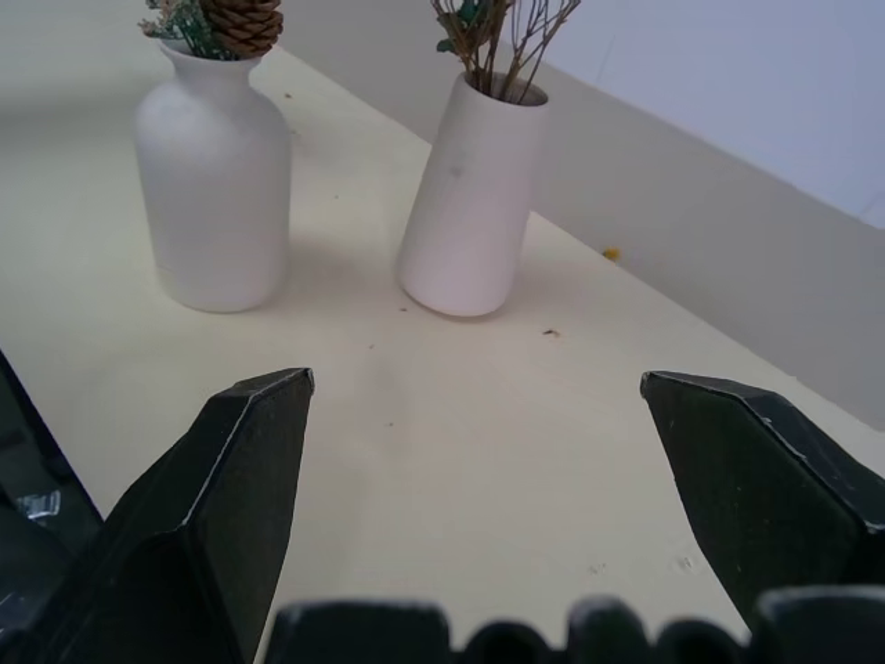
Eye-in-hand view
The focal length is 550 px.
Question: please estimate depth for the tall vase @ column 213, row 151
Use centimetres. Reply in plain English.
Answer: The estimated depth of the tall vase @ column 213, row 151 from the camera is 26.0 centimetres.

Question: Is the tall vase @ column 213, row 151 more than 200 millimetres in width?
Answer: Nope

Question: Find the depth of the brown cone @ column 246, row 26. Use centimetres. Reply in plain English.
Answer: The distance from the camera to the brown cone @ column 246, row 26 is 24.0 centimetres.

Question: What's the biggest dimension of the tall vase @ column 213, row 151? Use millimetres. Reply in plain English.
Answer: The estimate for the length of the tall vase @ column 213, row 151 is 134 millimetres.

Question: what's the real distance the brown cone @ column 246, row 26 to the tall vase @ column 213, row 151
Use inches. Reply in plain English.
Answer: The vector from the brown cone @ column 246, row 26 to the tall vase @ column 213, row 151 has a length of 2.3 inches.

